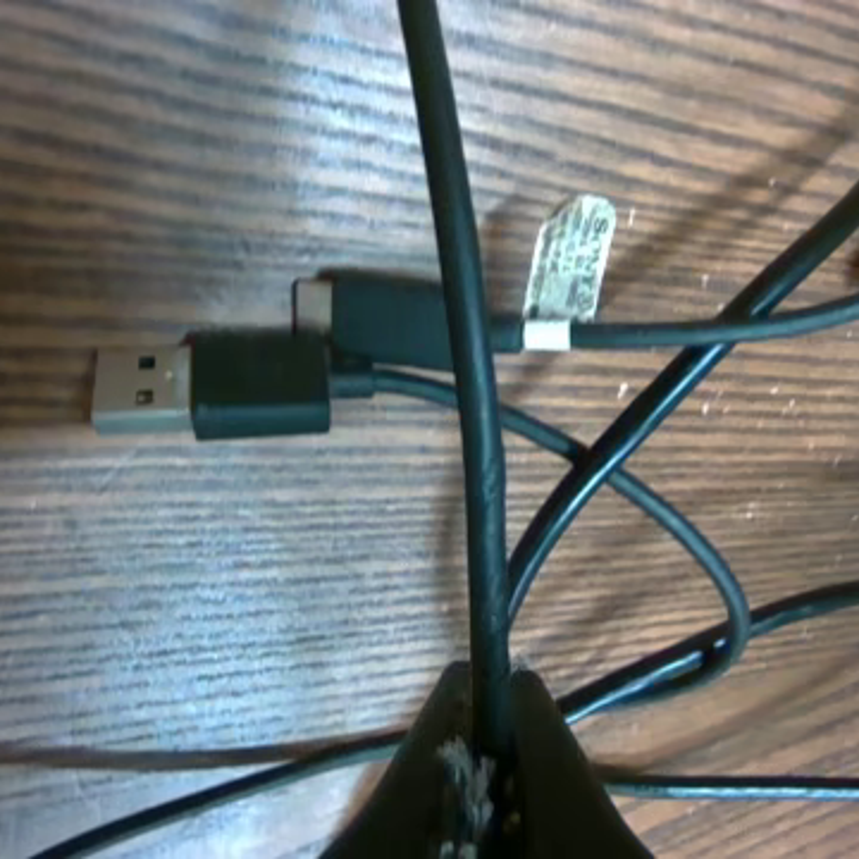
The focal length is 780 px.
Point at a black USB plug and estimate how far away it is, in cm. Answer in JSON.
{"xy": [232, 385], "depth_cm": 10.2}
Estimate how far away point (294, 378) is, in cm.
10.5
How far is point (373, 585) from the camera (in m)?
0.135
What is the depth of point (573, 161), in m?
0.125
